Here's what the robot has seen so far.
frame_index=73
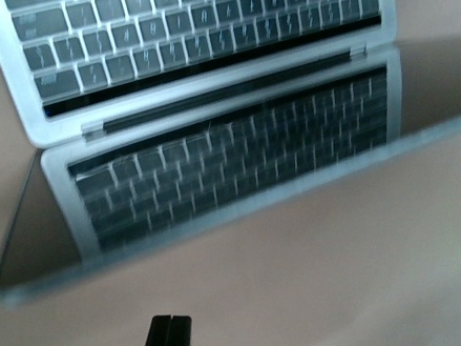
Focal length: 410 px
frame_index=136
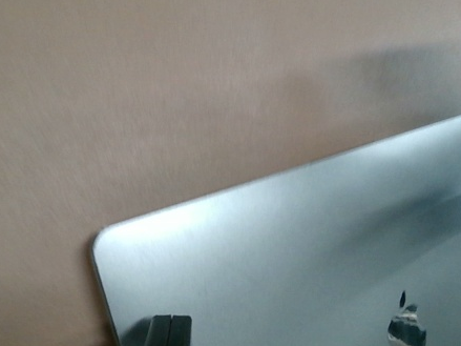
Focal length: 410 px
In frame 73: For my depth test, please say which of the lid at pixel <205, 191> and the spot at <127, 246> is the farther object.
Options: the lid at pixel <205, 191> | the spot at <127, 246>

the lid at pixel <205, 191>

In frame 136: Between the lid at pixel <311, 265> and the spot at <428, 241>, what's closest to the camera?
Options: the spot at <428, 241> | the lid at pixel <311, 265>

the lid at pixel <311, 265>

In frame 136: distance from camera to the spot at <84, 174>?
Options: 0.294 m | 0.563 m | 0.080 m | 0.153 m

0.153 m

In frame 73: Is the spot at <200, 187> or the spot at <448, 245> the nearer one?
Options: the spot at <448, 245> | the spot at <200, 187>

the spot at <200, 187>

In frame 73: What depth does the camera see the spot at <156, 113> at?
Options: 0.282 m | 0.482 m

0.282 m

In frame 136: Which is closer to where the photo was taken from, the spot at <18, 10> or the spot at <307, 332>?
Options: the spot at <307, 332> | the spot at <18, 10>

the spot at <18, 10>

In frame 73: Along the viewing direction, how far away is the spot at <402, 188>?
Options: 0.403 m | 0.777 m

0.403 m

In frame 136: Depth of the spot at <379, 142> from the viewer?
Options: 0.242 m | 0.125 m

0.242 m

